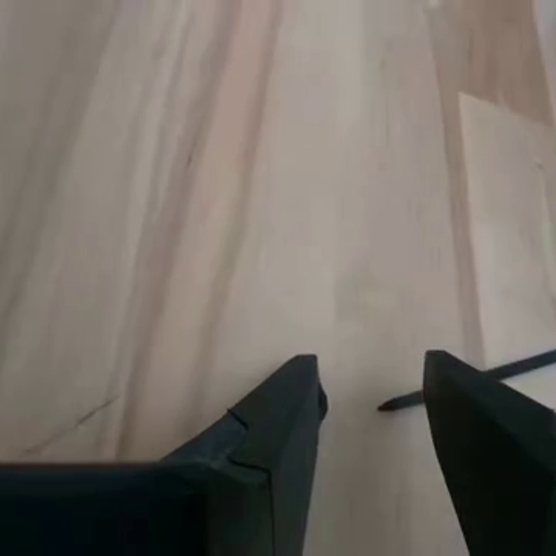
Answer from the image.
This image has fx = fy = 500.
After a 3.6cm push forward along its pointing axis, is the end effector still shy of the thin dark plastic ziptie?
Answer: Nope
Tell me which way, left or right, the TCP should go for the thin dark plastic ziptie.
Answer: Right
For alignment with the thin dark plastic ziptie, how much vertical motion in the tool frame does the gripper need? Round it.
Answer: Down 1cm
